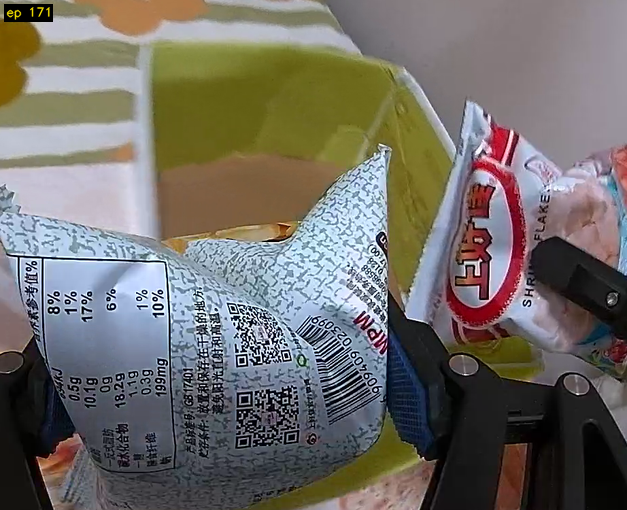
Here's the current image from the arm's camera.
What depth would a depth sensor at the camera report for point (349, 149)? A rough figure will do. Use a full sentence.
The scene depth at point (349, 149) is 42 centimeters.
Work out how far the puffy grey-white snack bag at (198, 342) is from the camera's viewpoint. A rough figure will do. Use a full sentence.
The puffy grey-white snack bag at (198, 342) has a depth from the camera of 8 centimeters.
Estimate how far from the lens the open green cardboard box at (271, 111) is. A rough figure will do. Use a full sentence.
The range from the camera to the open green cardboard box at (271, 111) is 37 centimeters.
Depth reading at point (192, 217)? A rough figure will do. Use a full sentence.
The camera is separated from point (192, 217) by 36 centimeters.
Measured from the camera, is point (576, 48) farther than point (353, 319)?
Yes
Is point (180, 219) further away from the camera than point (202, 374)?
Yes
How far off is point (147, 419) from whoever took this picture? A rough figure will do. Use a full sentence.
Point (147, 419) has a depth from the camera of 8 centimeters.
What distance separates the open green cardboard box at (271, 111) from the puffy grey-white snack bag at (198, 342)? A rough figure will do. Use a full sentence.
Between the open green cardboard box at (271, 111) and the puffy grey-white snack bag at (198, 342), the distance is 32 centimeters.
